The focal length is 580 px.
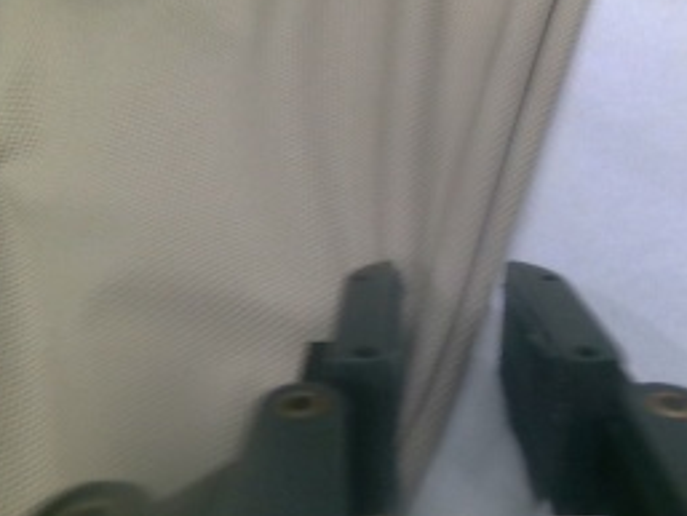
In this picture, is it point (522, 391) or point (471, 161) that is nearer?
point (522, 391)

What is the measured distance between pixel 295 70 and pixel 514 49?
4.9 cm

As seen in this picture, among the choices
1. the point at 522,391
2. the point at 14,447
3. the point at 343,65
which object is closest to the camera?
the point at 522,391

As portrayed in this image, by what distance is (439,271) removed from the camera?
102 mm

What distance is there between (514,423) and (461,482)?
0.050ft

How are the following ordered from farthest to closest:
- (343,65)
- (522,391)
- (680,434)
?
(343,65) > (522,391) > (680,434)

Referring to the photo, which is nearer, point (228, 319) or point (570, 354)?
point (570, 354)

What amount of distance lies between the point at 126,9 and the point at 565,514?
0.15 m

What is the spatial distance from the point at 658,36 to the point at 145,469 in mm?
147

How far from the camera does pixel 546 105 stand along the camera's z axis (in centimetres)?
11.8

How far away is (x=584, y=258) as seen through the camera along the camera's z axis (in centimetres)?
11.7

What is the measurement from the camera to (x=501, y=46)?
0.12 m

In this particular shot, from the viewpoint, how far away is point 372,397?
0.239 ft

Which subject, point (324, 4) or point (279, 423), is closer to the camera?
point (279, 423)

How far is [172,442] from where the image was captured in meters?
0.10

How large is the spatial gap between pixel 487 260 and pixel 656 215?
0.05 m

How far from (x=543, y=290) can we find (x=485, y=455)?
0.110 feet

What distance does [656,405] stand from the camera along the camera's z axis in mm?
64

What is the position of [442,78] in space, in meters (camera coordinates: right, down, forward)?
(0.021, -0.038, 0.124)

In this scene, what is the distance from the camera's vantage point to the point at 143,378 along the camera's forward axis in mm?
107

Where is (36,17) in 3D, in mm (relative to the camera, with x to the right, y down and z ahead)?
(-77, -61, 156)

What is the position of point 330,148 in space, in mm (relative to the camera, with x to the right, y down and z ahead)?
(-2, -23, 124)

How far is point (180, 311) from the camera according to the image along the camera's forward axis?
111 millimetres
